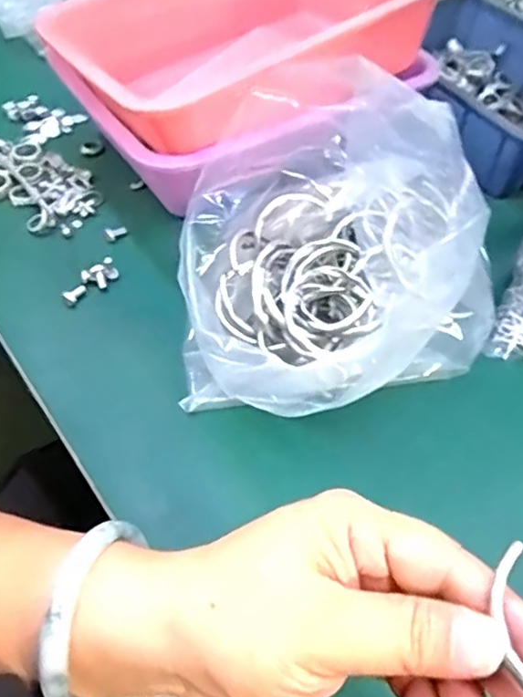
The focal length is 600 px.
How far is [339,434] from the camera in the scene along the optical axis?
42.9cm

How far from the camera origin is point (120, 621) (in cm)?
19.5

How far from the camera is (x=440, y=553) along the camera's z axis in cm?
19.5

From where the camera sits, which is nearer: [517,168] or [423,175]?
[423,175]

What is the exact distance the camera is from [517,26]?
64.0cm

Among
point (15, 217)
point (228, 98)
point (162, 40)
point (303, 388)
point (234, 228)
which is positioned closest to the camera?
point (303, 388)

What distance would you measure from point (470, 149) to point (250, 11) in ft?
0.860

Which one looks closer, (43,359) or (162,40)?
(43,359)

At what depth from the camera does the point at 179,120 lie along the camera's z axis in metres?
0.405

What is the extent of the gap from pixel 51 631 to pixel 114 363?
258 mm

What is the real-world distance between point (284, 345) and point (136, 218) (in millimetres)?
222

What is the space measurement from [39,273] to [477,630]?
38.8 centimetres

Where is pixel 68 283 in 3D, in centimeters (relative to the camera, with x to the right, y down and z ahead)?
(-14.5, -4.9, 44.9)

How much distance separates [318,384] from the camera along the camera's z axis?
12.21 inches

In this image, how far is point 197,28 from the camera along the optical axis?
0.577 m

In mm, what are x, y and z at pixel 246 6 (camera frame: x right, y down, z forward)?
(-15, -343, 589)

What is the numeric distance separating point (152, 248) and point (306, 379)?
0.237m

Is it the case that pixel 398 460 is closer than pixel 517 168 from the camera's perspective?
Yes

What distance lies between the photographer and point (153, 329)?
45.9cm

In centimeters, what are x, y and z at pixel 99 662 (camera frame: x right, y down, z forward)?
(-5.3, 10.4, 20.2)

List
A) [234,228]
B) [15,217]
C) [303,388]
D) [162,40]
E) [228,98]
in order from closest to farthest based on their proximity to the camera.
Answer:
[303,388]
[234,228]
[228,98]
[15,217]
[162,40]

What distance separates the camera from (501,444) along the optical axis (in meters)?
0.407

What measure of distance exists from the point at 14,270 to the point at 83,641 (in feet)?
1.091
